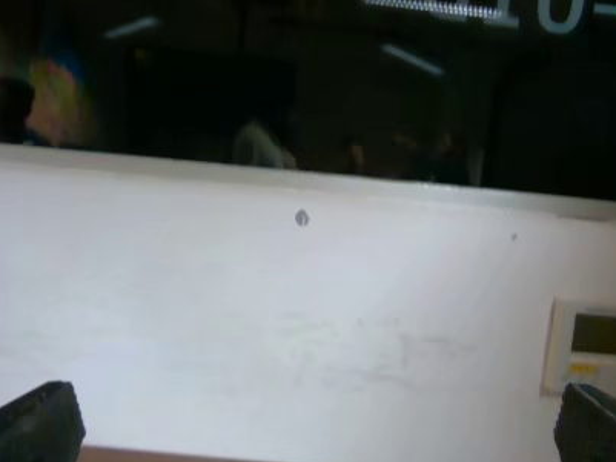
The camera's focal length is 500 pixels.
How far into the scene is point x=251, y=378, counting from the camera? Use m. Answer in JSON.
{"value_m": 0.658}
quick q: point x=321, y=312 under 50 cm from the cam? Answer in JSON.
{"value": false}
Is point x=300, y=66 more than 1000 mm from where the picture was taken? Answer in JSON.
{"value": false}
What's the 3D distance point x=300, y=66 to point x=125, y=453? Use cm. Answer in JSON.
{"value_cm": 55.7}
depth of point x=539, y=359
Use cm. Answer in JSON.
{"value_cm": 65.6}
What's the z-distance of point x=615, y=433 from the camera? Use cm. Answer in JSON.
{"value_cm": 7.6}
